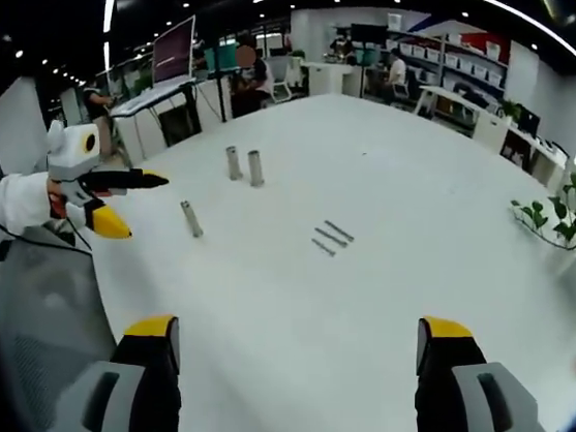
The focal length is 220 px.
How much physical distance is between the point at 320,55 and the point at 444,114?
3.257 meters

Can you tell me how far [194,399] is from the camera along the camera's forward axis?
144mm

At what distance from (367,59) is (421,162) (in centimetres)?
396.2

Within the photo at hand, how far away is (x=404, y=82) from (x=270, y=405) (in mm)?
4767

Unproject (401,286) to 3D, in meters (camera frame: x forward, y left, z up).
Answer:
(0.233, -0.140, -0.086)

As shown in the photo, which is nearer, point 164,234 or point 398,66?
point 164,234

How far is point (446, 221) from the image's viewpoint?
31.0cm

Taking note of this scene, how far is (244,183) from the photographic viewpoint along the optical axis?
0.404m

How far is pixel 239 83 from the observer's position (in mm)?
2139

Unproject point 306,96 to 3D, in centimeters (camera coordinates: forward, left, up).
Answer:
(342.3, -32.3, 209.3)

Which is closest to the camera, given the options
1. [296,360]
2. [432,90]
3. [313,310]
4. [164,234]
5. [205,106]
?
[296,360]

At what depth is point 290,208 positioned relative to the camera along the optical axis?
34.6 centimetres

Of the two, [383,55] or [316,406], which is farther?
[383,55]

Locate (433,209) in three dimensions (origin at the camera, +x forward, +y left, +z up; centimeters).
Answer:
(33.4, -26.4, 1.5)

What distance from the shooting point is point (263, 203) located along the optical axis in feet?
1.177

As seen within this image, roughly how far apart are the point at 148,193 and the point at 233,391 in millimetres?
412

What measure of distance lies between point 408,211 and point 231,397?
0.365 m

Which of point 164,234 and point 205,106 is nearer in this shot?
point 164,234

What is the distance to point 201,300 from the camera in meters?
0.231

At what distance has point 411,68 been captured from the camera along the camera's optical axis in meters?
3.691

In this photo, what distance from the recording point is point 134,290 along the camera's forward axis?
235mm

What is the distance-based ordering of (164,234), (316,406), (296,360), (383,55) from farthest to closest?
(383,55)
(164,234)
(296,360)
(316,406)

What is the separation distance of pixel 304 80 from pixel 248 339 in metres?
3.928
